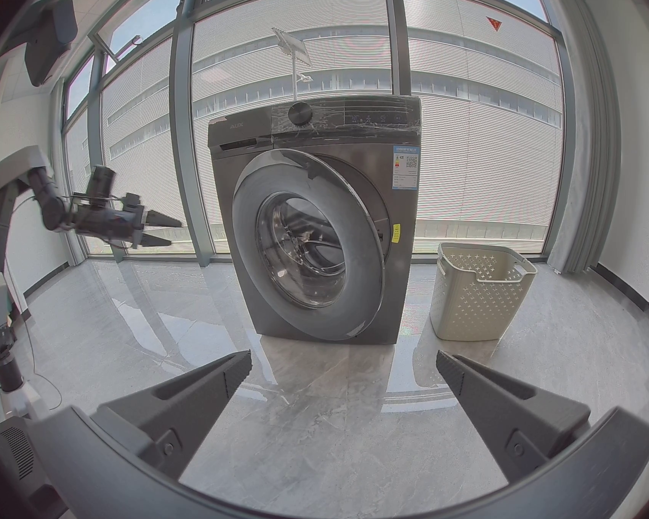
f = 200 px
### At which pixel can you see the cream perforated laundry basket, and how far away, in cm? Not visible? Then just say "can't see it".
(480,288), 56 cm

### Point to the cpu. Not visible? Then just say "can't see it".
can't see it

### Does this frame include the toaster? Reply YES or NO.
NO

